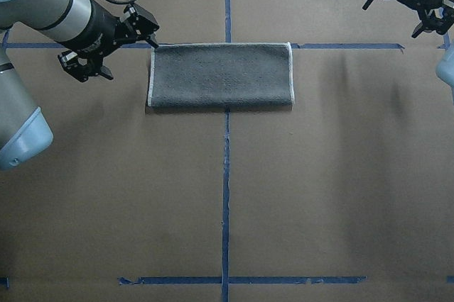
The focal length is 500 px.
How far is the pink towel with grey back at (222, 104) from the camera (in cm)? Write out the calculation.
Opposite edges: (150, 106), (294, 102)
Physical size ~ 24.7 cm
Size in the image = sqrt((294 - 150)**2 + (106 - 102)**2) = 144 px
Depth = focal length * physical size / size in the image = 500 * 24.7 / 144 = 85.8 cm
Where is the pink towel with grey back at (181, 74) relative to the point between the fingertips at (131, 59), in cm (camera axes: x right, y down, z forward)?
7.7, 2.1, 5.3
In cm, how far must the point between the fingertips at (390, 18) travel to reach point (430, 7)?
9.2
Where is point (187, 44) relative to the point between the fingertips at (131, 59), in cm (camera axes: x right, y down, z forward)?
8.4, -3.3, 7.3
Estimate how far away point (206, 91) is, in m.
0.852
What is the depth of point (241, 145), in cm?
82.9
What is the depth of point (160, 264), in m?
0.764
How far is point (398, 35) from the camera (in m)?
0.904
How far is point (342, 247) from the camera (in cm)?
77.4
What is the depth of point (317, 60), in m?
0.889
